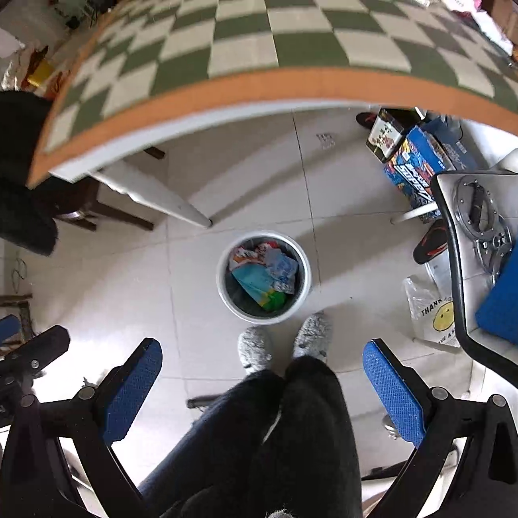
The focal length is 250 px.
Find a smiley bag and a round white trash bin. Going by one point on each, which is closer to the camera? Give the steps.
Smiley bag: at (433, 315), depth ≈ 71.4 cm
Round white trash bin: at (303, 275), depth ≈ 64.8 cm
Depths: 64.8 < 71.4
Closer: round white trash bin
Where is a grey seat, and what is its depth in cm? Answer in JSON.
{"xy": [454, 223], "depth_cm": 41.3}
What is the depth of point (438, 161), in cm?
52.7
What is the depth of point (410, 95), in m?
0.177
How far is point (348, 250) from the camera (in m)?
0.868
